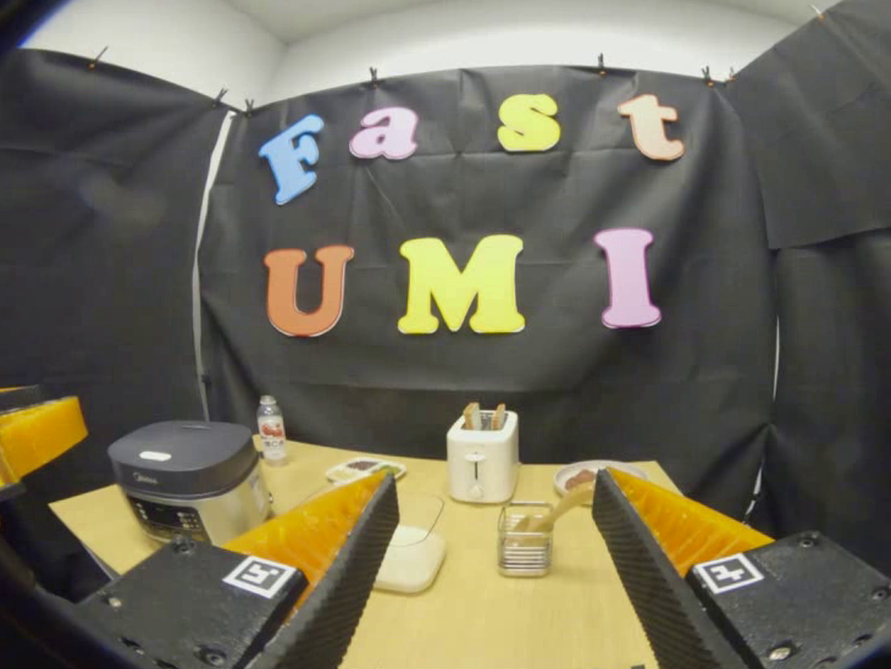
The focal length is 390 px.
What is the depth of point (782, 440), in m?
0.834
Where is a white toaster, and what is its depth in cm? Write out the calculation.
Position in the image: (481, 448)
Opposite edges: (448, 459), (518, 457)
Apparent size = √((518 - 448)² + (459 - 457)²) = 70 px
True size ≈ 13.3 cm
Depth = focal length × true size / apparent size = 390 × 13.3 / 70 = 74.1 cm
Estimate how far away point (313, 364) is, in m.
1.095
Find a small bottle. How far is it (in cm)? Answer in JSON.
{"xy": [270, 418], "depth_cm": 81.8}
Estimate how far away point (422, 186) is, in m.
1.119
